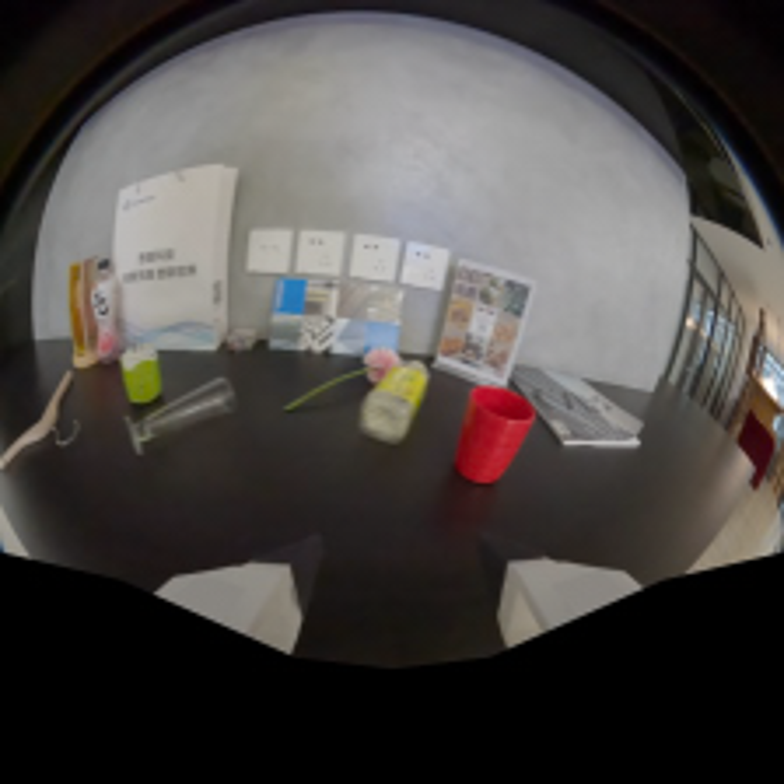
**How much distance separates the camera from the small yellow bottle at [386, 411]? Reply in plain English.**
The small yellow bottle at [386, 411] has a depth from the camera of 34.4 cm.

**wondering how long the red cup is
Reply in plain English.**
At full length, the red cup measures close to 10.1 cm.

